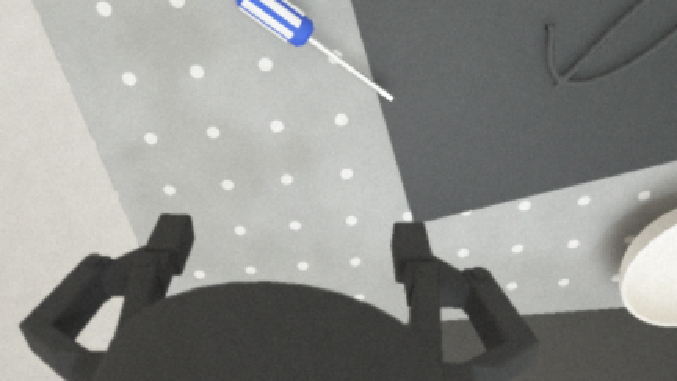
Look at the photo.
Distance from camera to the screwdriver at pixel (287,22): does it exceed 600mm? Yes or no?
No
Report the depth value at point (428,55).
322mm
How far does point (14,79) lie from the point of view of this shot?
1202mm
